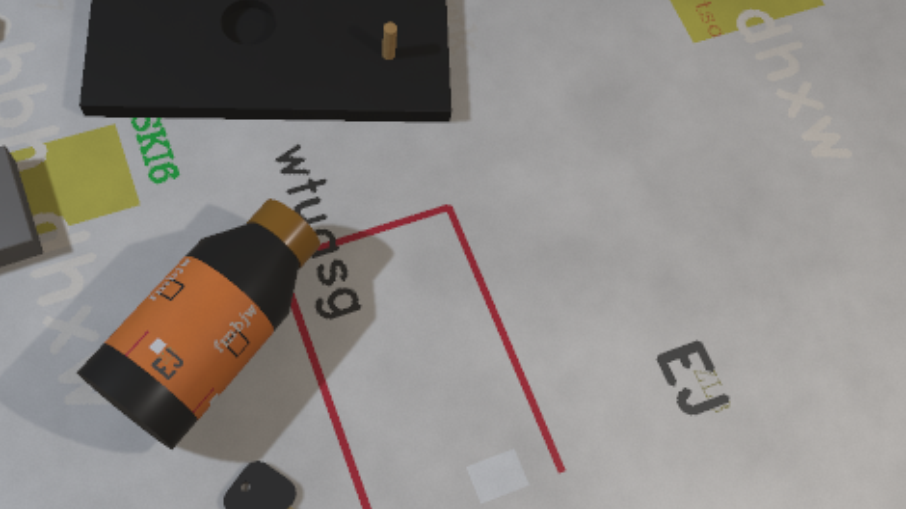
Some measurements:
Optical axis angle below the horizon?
66°.
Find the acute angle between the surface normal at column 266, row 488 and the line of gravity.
0°.
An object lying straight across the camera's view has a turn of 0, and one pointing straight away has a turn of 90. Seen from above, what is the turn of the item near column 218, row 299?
54°.
